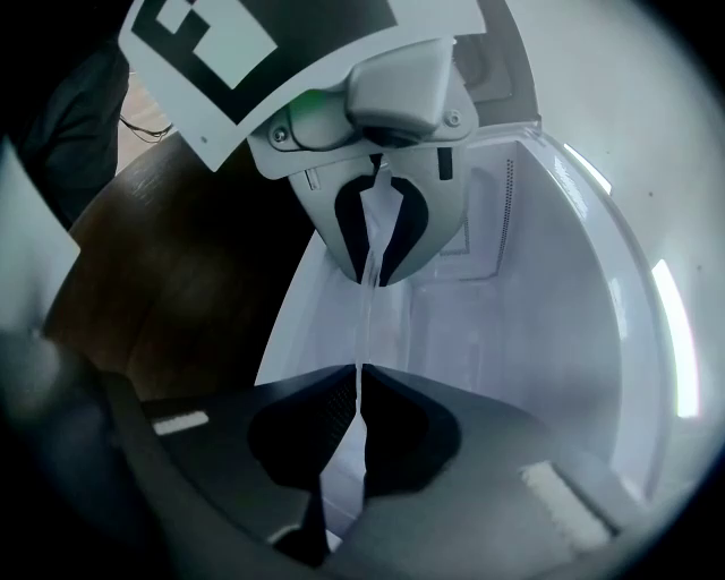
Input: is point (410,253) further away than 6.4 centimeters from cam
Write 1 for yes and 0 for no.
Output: 1
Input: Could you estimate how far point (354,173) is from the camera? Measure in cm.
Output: Approximately 9.9 centimeters.
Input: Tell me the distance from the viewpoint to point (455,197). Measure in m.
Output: Depth: 0.097 meters.
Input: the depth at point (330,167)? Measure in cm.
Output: Approximately 9.8 centimeters.
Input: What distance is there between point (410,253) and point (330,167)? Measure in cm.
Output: Estimated: 8.6 centimeters.
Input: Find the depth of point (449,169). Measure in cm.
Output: Point (449,169) sits about 8.7 centimeters away.
